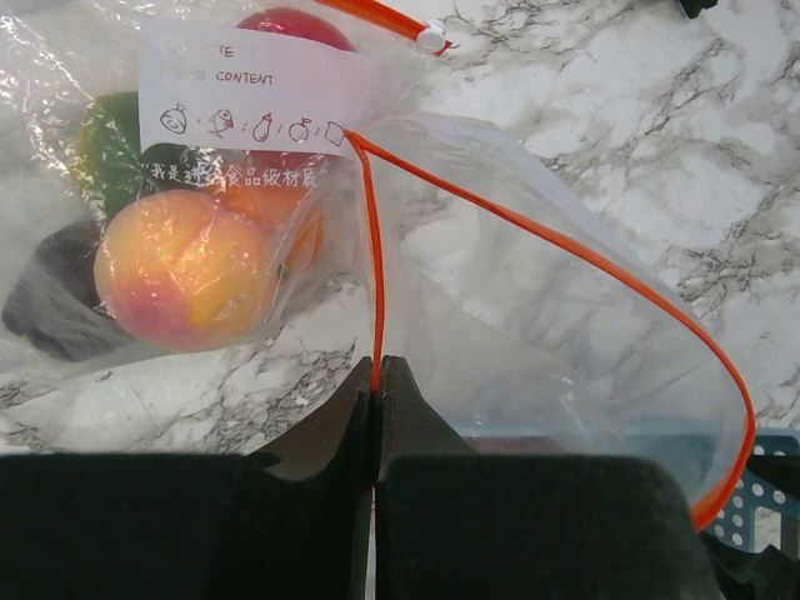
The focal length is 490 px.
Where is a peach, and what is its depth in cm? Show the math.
Pixel: (184, 268)
Edge pixels: (162, 344), (213, 197)
Size in the image = √((213 - 162)² + (344 - 197)²) = 156 px
Physical size ≈ 6.7 cm
Depth = focal length × physical size / size in the image = 490 × 6.7 / 156 = 21.0 cm
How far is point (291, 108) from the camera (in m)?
0.214
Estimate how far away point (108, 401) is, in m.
0.316
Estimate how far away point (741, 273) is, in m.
0.441
